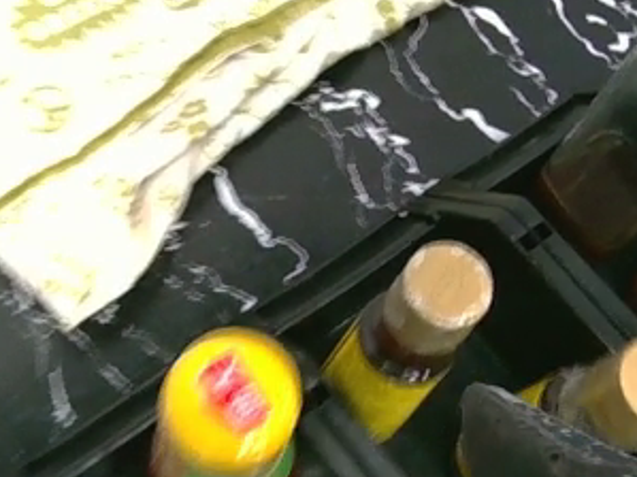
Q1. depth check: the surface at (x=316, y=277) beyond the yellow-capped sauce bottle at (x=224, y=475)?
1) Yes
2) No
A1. 1

